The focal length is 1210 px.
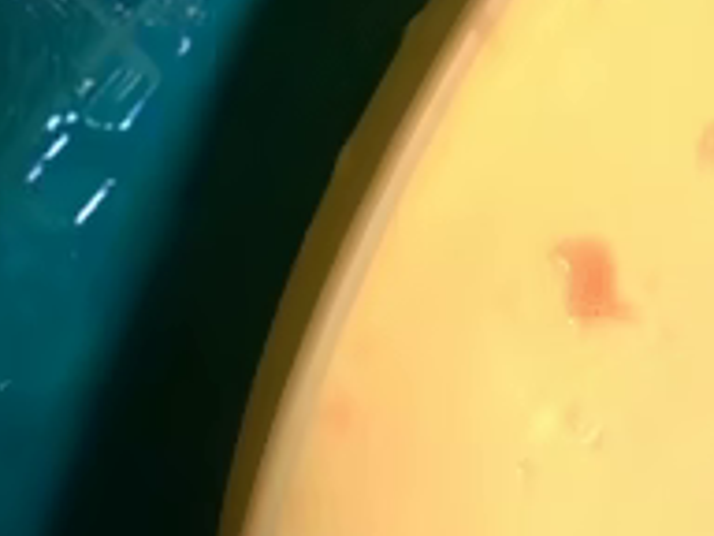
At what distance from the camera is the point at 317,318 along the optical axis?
8.6cm

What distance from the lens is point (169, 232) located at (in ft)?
0.26

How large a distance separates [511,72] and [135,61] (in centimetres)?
2.8

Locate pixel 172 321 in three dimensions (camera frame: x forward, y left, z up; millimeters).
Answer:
(83, 13, -4)

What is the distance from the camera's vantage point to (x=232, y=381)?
0.282 feet

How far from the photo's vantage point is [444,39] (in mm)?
86

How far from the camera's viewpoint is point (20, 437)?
8.0cm

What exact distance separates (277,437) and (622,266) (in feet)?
0.10

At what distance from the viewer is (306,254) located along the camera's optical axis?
8.6cm

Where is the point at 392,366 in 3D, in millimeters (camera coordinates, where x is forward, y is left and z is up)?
(91, -2, -7)

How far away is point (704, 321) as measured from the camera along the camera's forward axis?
10.3 cm

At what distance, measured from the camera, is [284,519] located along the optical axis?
0.289 ft

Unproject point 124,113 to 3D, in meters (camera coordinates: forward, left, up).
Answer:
(0.077, 0.015, 0.010)

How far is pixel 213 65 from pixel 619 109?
0.03 metres

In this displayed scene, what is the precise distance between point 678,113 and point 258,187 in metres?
0.03

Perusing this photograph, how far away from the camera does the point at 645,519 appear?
10.7cm

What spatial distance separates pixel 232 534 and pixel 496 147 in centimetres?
3.4
